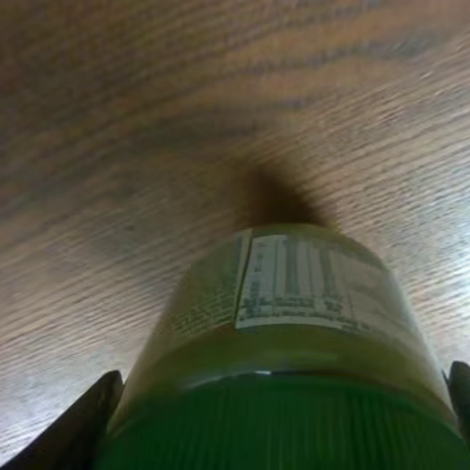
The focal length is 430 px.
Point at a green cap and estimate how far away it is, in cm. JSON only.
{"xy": [252, 422], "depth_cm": 5.6}
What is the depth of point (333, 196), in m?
0.132
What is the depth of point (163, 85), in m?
0.122
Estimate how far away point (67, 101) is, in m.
0.124
